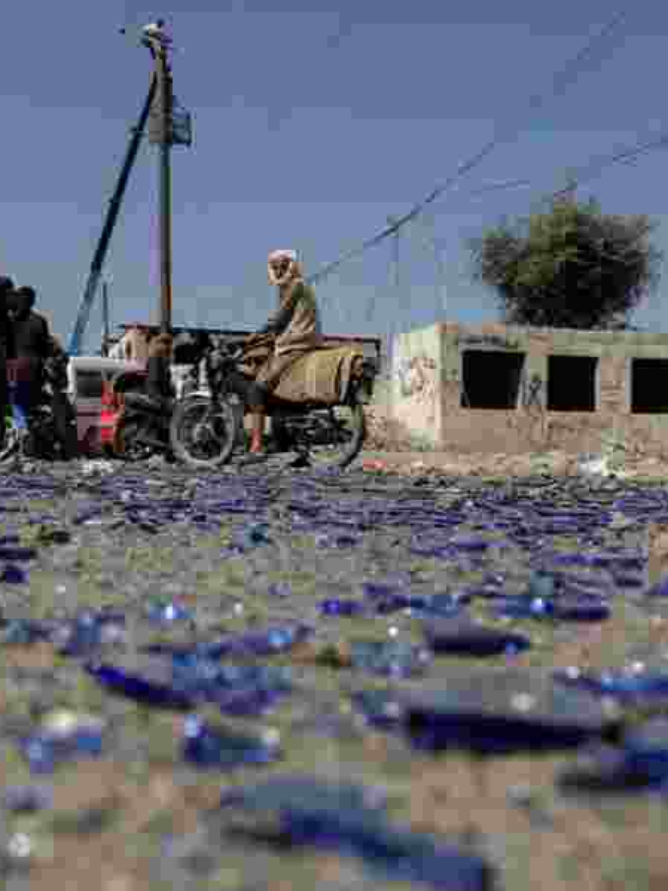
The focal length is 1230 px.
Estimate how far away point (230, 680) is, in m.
1.532
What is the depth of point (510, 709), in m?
1.312
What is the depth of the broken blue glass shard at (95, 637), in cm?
189.0
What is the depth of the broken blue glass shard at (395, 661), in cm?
176.6
